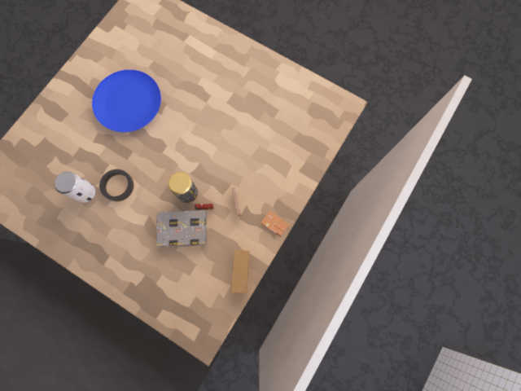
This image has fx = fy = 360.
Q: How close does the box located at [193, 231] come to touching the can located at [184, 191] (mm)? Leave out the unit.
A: 31
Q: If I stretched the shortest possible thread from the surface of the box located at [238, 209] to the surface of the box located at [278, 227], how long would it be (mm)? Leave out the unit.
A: 64
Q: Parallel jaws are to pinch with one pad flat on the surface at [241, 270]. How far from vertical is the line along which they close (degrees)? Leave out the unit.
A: 0
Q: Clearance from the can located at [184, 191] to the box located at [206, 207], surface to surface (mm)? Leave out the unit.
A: 19
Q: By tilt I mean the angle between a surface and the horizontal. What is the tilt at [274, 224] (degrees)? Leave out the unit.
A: 0
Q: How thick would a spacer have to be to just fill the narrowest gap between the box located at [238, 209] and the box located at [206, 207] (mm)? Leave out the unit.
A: 67
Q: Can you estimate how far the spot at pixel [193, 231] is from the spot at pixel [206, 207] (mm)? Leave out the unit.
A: 83
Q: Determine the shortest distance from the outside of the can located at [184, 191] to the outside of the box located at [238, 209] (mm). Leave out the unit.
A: 108
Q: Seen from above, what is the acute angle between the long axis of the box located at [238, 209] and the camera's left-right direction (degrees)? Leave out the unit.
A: 77
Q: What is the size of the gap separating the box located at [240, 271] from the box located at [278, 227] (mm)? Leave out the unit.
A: 91
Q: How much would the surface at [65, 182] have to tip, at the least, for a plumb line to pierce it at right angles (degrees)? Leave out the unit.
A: 0
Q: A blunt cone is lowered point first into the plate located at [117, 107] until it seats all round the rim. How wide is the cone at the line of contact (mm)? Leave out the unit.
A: 223
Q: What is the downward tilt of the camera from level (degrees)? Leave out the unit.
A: 76
